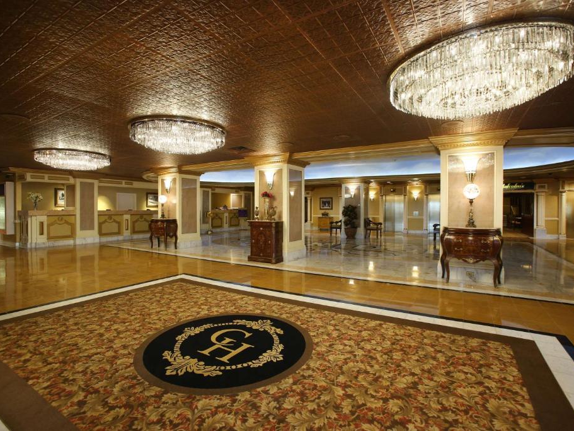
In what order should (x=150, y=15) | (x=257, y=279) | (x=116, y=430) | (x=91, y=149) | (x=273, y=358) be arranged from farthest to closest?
(x=91, y=149), (x=257, y=279), (x=273, y=358), (x=150, y=15), (x=116, y=430)

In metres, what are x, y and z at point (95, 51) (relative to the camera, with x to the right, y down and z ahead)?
(-1.70, -1.46, 2.60)

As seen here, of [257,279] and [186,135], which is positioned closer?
[186,135]

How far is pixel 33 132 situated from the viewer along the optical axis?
5.31 metres

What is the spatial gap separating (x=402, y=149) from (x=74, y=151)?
7.42 m

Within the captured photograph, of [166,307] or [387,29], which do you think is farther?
[166,307]

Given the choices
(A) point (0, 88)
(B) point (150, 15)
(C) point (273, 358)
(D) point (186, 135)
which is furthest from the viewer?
(D) point (186, 135)

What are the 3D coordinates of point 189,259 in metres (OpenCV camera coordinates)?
(-2.60, 1.17, 7.74)

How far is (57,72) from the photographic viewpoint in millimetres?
2991

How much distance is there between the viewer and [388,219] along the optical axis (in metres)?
16.3

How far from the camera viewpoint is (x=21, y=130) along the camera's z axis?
202 inches

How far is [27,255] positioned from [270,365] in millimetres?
9785

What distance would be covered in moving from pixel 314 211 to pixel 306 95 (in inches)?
564

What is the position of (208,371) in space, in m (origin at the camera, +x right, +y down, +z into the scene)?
(-0.63, 1.26, 2.34)

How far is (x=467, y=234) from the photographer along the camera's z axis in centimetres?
488

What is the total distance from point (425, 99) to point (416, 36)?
2.35 feet

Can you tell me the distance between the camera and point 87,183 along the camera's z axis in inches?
456

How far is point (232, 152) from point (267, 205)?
1.59m

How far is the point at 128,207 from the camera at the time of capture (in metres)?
14.9

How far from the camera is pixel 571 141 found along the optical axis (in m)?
5.67

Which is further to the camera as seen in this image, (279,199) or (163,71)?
(279,199)

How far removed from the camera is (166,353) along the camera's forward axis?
8.65ft

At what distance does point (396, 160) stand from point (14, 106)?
32.3 feet
